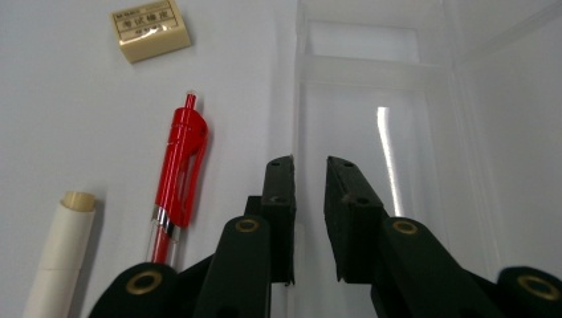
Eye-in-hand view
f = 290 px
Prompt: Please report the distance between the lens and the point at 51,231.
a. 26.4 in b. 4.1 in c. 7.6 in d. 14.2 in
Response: b.

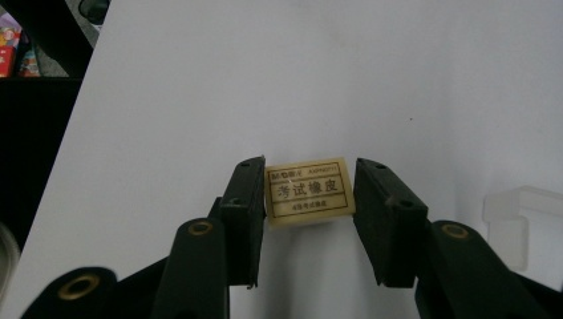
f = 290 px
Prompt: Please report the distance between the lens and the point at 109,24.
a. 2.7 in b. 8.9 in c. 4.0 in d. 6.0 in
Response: d.

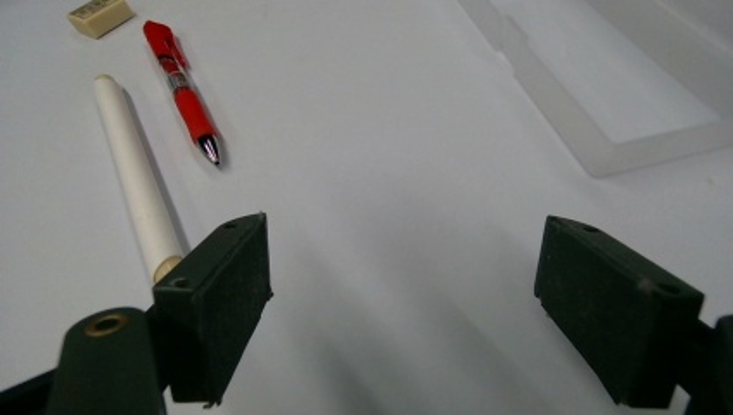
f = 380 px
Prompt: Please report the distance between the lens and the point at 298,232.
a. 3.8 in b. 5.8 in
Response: b.

